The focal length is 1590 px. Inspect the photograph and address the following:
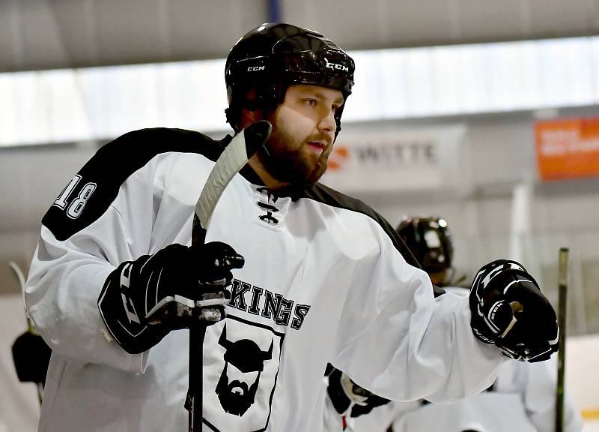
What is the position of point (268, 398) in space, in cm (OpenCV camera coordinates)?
(-6, 38, 327)

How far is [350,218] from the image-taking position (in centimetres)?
381

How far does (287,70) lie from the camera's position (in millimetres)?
3457

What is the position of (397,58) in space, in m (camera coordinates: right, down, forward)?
(1.00, -1.61, 16.19)

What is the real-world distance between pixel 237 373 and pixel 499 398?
328 centimetres

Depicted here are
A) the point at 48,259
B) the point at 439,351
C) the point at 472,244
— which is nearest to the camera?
the point at 48,259

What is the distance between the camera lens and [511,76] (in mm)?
16391

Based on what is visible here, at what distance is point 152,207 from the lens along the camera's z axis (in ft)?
10.4

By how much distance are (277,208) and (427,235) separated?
11.3 ft

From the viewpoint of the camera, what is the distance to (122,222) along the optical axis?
303 centimetres

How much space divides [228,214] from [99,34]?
1255cm

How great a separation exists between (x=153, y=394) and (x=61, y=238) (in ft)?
1.20

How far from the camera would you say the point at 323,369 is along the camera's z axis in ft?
11.9

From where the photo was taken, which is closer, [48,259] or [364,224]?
[48,259]

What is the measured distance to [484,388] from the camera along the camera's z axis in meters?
3.53

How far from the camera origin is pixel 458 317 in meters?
3.47

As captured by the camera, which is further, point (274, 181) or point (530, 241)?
point (530, 241)

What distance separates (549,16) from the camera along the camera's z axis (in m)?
16.2

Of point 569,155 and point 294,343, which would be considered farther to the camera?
point 569,155

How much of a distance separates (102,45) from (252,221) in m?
12.5

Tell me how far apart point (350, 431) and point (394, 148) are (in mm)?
9197

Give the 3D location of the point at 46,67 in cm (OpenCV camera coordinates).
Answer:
(-250, -147, 1566)

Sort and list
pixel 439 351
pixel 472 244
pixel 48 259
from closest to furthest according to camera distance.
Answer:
pixel 48 259 < pixel 439 351 < pixel 472 244
